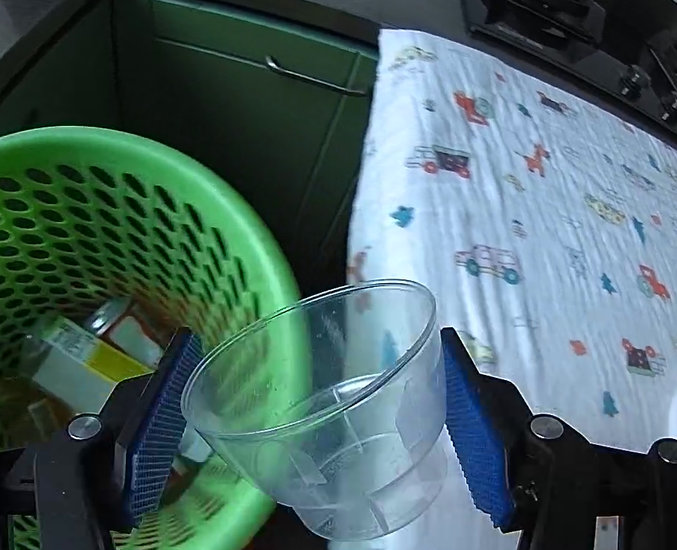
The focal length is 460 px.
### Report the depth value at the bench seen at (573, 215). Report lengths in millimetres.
349

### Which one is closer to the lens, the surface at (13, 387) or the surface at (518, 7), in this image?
surface at (13, 387)

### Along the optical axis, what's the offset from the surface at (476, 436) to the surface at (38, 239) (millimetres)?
200

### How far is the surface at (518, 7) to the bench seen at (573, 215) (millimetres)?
422

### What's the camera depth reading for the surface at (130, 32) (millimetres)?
474

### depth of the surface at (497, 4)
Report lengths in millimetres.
550

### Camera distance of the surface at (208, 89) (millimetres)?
547

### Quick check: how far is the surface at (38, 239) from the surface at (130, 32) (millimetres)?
336

